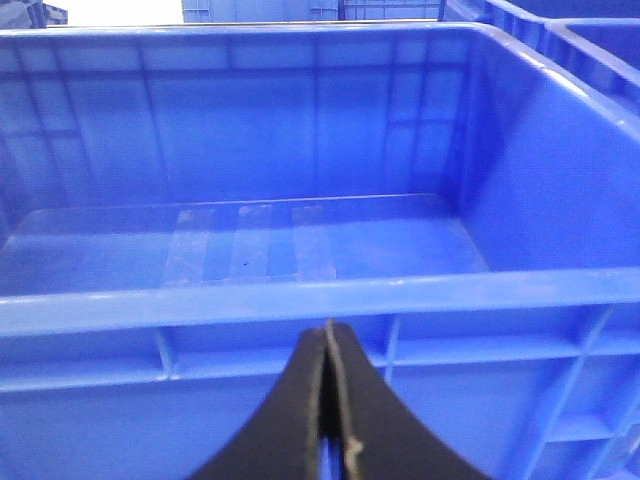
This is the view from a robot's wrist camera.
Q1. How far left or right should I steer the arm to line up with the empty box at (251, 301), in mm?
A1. Left by 21 mm

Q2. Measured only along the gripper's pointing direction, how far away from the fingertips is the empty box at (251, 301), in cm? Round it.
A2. Approx. 2 cm

